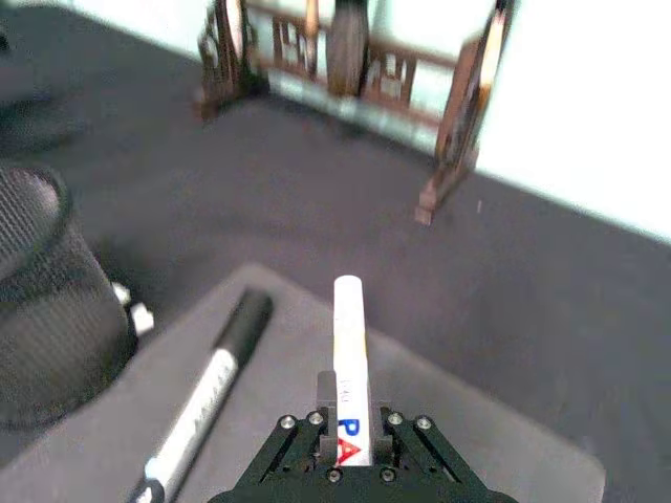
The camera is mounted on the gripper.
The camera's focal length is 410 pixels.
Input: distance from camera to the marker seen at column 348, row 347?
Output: 16.4 cm
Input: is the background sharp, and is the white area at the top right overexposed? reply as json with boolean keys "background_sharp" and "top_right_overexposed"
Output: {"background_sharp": false, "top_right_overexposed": true}
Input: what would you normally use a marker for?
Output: it's normally used for writing or drawing on a surface.
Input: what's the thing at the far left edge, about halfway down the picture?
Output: a black mesh container
